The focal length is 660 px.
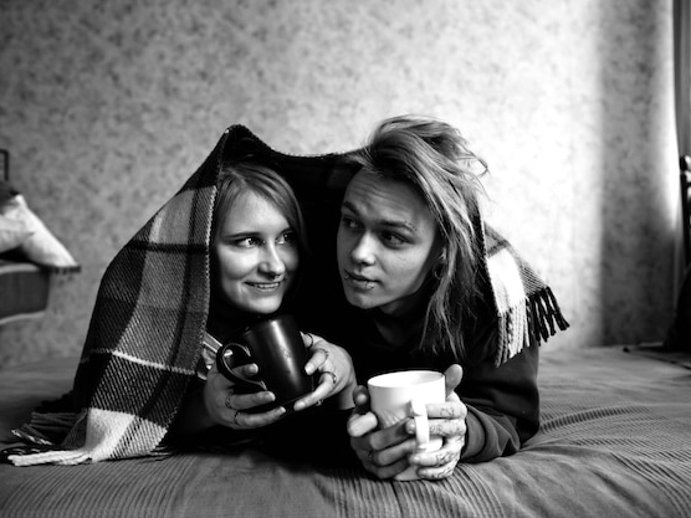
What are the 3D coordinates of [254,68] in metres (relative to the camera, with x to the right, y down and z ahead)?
(-0.36, -0.75, 2.59)

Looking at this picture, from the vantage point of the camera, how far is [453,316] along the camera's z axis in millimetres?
1040

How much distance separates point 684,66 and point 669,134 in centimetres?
36

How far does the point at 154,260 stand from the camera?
43.3 inches

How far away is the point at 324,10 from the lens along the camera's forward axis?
8.56 feet

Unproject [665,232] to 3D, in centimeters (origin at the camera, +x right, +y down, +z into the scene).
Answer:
(134, -11, 274)

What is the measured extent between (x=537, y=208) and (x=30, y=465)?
2.21m

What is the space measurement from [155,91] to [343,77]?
74 cm

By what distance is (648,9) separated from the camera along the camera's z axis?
2.66m

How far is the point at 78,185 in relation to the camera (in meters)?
2.60

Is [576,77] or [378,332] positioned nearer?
[378,332]

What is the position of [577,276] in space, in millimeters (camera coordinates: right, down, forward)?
(965, 72, 2726)

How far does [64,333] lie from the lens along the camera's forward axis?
8.71 ft

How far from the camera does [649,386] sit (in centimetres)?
140

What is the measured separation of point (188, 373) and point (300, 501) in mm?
325

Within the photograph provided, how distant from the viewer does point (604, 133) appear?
2699 millimetres

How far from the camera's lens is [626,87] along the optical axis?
269 centimetres

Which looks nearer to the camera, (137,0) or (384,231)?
(384,231)

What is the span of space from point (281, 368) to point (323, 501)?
6.9 inches

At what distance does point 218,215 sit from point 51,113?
1809 mm
